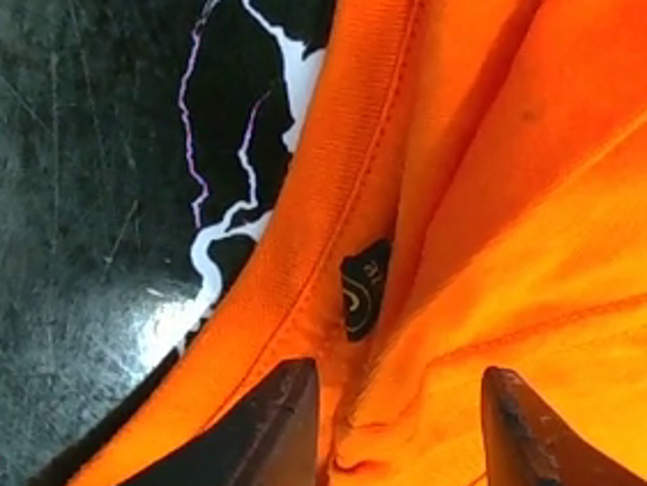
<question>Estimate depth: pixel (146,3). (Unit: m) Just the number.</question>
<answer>0.139</answer>
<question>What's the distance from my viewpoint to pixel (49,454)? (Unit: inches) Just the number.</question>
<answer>6.7</answer>
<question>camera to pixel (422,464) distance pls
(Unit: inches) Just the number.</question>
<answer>6.9</answer>
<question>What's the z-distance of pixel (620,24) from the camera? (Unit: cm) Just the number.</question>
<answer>13.9</answer>
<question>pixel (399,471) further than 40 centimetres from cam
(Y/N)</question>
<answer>N</answer>
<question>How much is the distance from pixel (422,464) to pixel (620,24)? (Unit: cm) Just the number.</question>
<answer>9.0</answer>
